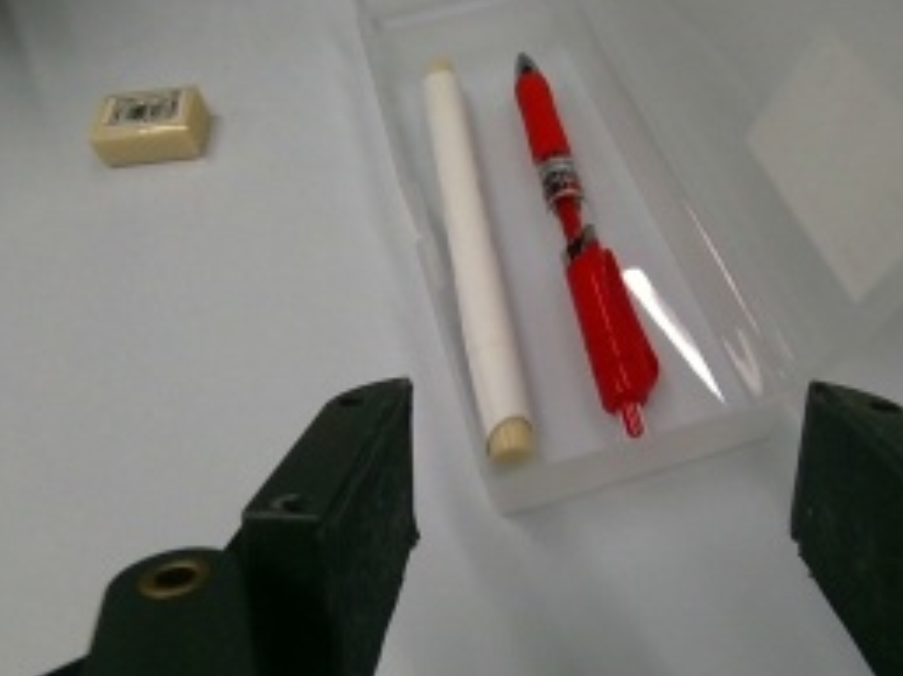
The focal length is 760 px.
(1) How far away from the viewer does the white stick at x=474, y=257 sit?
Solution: 20.1 cm
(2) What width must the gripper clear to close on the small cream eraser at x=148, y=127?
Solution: 2.3 cm
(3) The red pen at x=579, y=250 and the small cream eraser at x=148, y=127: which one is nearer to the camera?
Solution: the red pen
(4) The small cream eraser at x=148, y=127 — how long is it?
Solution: 3.7 cm
